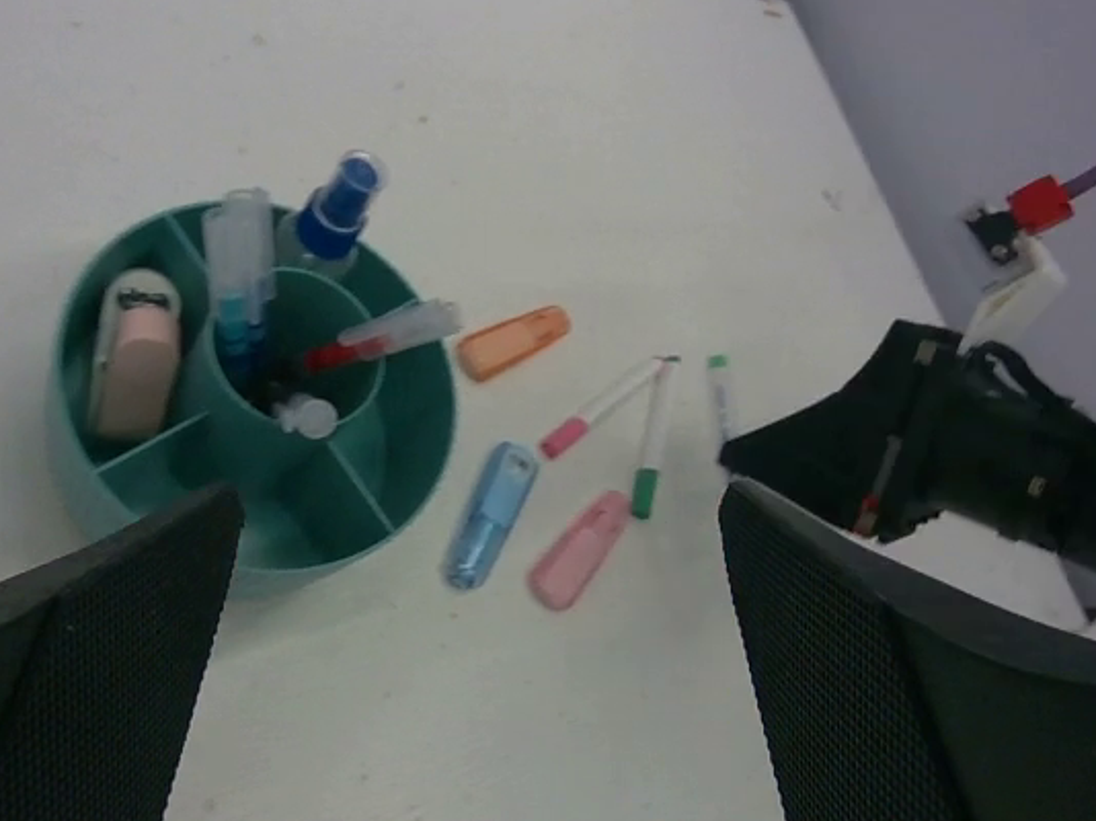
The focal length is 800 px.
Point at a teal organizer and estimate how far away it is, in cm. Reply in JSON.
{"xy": [329, 499], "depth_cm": 31.2}
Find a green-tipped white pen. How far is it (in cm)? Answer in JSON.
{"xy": [661, 386], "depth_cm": 53.5}
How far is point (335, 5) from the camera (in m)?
0.51
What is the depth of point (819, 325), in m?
0.67
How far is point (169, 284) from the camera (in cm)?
30.1
